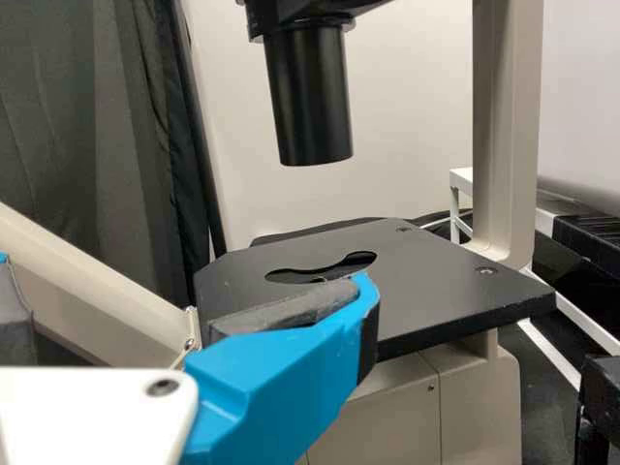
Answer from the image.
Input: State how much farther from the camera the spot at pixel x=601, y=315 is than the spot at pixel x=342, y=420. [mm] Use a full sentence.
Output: Taking the spot at pixel x=342, y=420 as the reference, the spot at pixel x=601, y=315 is farther away by 133 mm.
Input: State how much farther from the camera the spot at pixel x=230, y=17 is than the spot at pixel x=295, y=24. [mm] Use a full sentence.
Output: Taking the spot at pixel x=295, y=24 as the reference, the spot at pixel x=230, y=17 is farther away by 627 mm.
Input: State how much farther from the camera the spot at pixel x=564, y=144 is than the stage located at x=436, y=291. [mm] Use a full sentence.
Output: Taking the stage located at x=436, y=291 as the reference, the spot at pixel x=564, y=144 is farther away by 176 mm.
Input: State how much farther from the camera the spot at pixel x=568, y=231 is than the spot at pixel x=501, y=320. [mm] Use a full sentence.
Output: Taking the spot at pixel x=501, y=320 as the reference, the spot at pixel x=568, y=231 is farther away by 170 mm.
